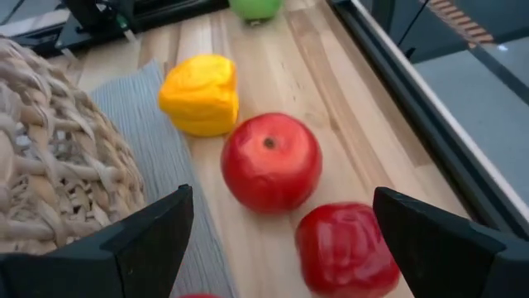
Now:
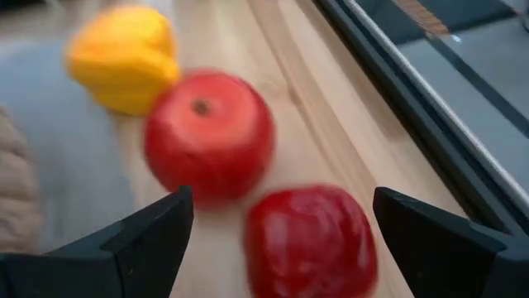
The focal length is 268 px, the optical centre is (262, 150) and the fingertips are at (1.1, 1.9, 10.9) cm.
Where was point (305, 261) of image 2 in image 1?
[347, 260]
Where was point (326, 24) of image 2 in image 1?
[358, 54]
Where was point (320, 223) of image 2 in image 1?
[357, 231]
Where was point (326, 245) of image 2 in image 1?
[361, 248]
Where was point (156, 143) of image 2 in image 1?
[236, 168]
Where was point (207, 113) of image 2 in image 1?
[273, 147]
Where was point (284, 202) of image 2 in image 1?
[329, 214]
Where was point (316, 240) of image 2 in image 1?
[355, 244]
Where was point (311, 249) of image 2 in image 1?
[351, 251]
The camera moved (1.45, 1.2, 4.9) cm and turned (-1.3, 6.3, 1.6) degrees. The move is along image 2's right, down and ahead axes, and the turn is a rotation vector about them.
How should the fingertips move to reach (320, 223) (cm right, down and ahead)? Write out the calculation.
Same point in image 1: (357, 231)
Lens distortion: small
Corrected for the turn = (357, 231) rotated by (1.3, -6.3, -1.6) degrees = (326, 220)
Shift in x = 326 − 320 = 6 px, too small to triangulate
Depth by eye ≈ 11.6 cm
Right of the camera = (x − centre x) × depth ÷ focal length = (320 − 262) × 11.6 ÷ 268 = 2.5 cm
Down from the camera = (y − centre y) × depth ÷ focal length = (223 − 150) × 11.6 ÷ 268 = 3.2 cm
Offset = (right, down, depth) − fingertips = (2.5, 3.2, 11.6) − (1.1, 1.9, 10.9) = (1.4, 1.3, 0.7) cm
Is that point where the fingertips would close? maybe
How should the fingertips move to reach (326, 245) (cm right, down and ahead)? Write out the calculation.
Same point in image 1: (361, 248)
Lens distortion: small
Corrected for the turn = (361, 248) rotated by (1.3, -6.3, -1.6) degrees = (331, 236)
Shift in y = 236 − 245 = -9 px, too small to triangulate
Depth by eye ≈ 11.3 cm
Right of the camera = (x − centre x) × depth ÷ focal length = (326 − 262) × 11.3 ÷ 268 = 2.7 cm
Down from the camera = (y − centre y) × depth ÷ focal length = (245 − 150) × 11.3 ÷ 268 = 4.0 cm
Offset = (right, down, depth) − fingertips = (2.7, 4.0, 11.3) − (1.1, 1.9, 10.9) = (1.6, 2.1, 0.4) cm
Is that point where the fingertips would close? no
